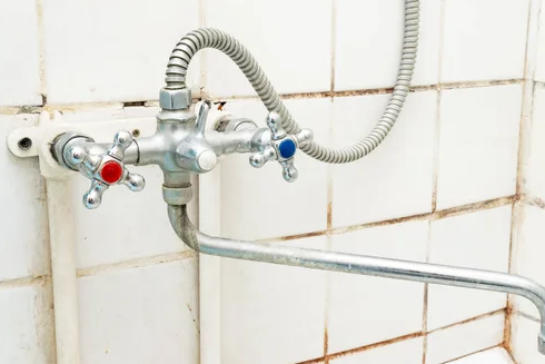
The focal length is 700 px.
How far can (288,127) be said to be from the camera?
68 cm

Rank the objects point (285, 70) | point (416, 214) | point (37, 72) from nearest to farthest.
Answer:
1. point (37, 72)
2. point (285, 70)
3. point (416, 214)

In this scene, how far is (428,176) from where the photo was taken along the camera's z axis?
88 centimetres

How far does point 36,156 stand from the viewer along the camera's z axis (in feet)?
2.06

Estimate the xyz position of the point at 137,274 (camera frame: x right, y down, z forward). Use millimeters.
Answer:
(-135, 92, 702)

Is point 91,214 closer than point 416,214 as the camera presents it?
Yes

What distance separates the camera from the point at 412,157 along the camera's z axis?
2.82 feet

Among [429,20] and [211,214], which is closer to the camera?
[211,214]

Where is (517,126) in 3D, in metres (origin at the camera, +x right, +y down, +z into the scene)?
(0.33, -0.08, 0.95)

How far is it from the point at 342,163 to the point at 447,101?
0.68 ft

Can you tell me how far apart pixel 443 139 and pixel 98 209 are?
17.4 inches

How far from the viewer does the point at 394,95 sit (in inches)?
31.5

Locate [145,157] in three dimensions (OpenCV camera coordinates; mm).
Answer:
(-100, -19, 549)

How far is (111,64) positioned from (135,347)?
0.94ft

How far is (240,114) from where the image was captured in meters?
0.72

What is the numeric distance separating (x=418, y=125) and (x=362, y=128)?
3.5 inches

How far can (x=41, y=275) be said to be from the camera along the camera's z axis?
652 mm

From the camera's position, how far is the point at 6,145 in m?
0.62

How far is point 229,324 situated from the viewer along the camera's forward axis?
769 mm

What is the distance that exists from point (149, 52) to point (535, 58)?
21.0 inches

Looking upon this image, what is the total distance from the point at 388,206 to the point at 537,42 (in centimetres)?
30

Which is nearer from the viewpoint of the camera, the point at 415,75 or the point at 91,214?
the point at 91,214

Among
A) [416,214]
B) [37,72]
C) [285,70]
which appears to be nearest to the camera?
[37,72]
